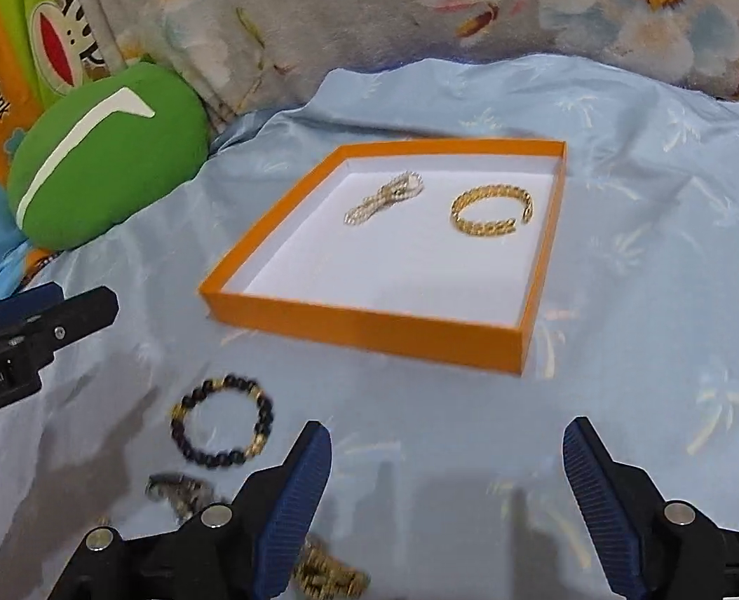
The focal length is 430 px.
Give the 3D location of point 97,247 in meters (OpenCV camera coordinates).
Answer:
(-0.362, -0.071, 0.488)

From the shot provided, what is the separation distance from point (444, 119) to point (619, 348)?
279 millimetres

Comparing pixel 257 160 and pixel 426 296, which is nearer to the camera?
pixel 426 296

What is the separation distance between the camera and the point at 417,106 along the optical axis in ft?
1.338

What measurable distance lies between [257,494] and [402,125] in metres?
0.382

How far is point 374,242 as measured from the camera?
0.310 meters

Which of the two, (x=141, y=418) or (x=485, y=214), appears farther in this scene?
(x=485, y=214)

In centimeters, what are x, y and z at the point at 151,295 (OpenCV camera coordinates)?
(-19.0, -0.6, 34.5)

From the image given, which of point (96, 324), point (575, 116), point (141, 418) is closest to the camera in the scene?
point (96, 324)

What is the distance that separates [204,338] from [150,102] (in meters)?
0.469

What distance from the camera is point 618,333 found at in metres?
0.191

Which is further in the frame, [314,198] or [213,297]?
[314,198]

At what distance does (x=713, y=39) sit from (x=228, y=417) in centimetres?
52.7

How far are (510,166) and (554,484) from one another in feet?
0.854

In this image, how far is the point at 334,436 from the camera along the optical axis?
0.196 metres

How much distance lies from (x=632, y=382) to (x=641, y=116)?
0.825 ft

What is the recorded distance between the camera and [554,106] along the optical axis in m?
0.336

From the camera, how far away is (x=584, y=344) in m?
0.194

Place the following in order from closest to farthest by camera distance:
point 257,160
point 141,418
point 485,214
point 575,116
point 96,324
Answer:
1. point 96,324
2. point 141,418
3. point 485,214
4. point 575,116
5. point 257,160

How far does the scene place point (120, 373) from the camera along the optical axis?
27.9cm

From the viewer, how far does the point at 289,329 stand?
0.820 feet

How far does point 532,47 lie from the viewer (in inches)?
15.19

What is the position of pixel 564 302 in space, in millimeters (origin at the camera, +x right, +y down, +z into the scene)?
(105, 1, 219)
